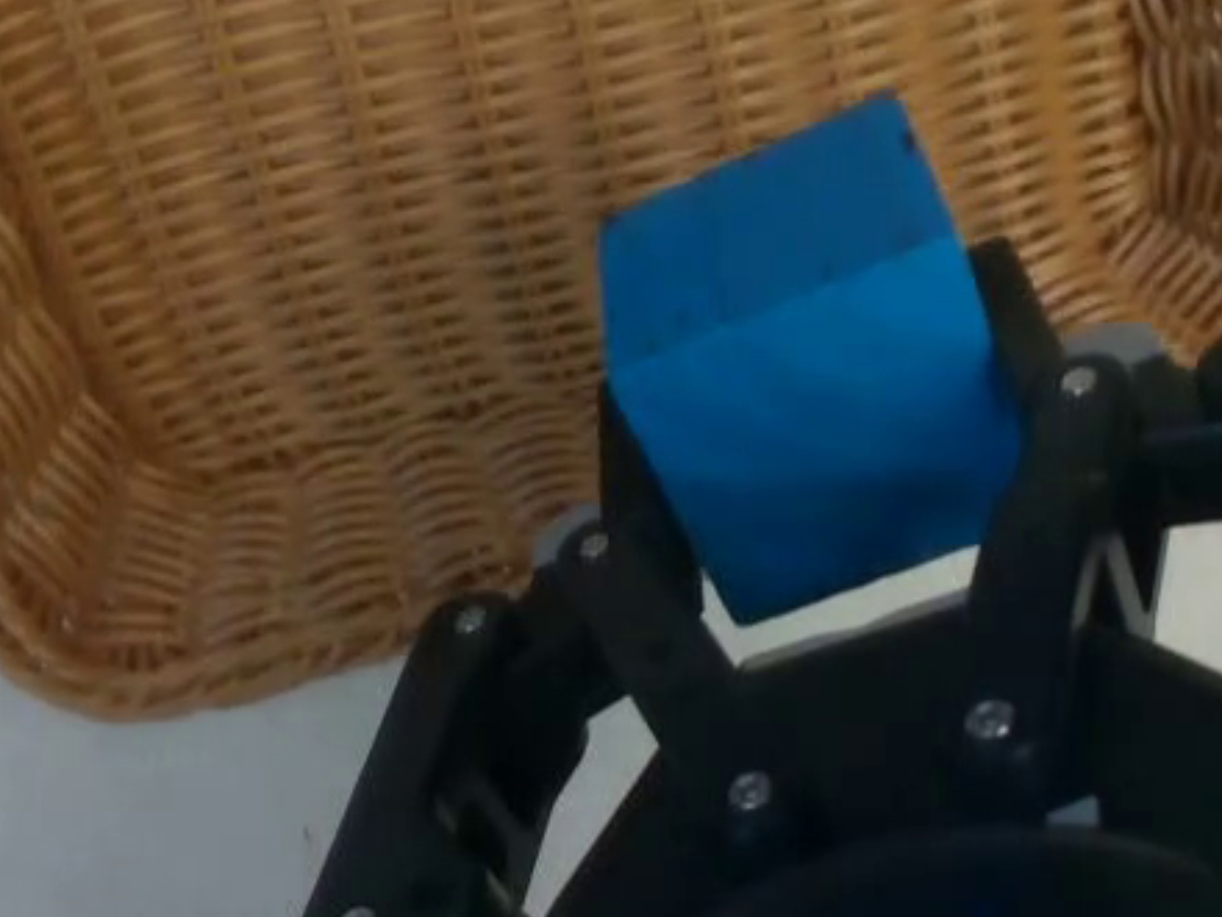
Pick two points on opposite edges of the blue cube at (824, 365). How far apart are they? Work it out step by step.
True size ≈ 4.2 cm
Endpoints: (640, 447), (978, 298)
Size in pixels = sqrt((978 - 640)^2 + (447 - 298)^2) = 369 px
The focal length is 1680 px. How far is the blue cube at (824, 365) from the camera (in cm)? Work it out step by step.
Depth = focal length * true size / size in pixels = 1680 * 4.2 / 369 = 19.1 cm
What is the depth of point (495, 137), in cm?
35.7
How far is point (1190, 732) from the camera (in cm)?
13.8
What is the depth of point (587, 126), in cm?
35.6
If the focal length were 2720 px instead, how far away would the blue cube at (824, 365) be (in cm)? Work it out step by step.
Depth = focal length * true size / size in pixels = 2720 * 4.2 / 369 = 31.0 cm
